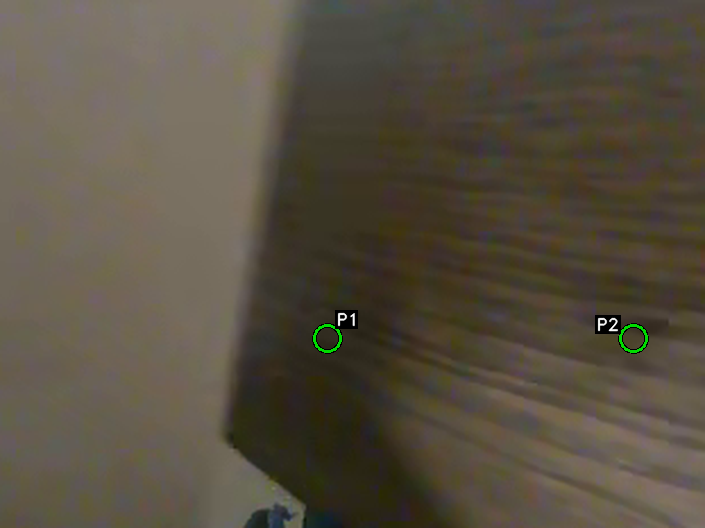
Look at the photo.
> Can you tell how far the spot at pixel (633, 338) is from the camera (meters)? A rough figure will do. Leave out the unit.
0.12
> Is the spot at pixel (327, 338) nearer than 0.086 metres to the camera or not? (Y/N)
N
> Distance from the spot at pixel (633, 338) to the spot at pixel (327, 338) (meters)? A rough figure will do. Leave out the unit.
0.08
